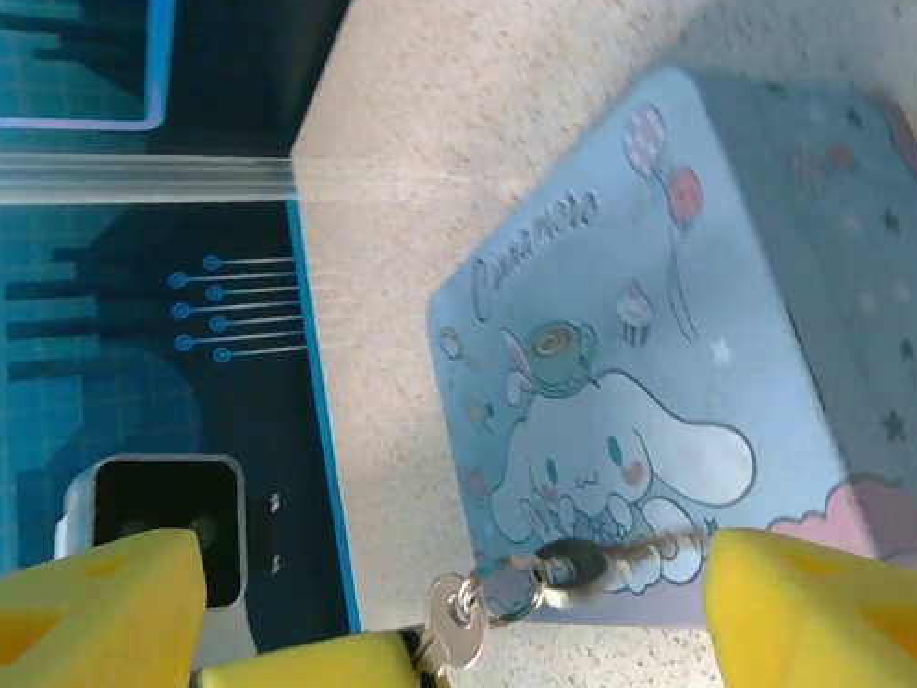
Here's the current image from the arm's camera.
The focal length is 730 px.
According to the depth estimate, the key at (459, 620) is 124 mm from the camera.
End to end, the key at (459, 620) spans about 16 mm.
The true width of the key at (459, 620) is 10 mm.
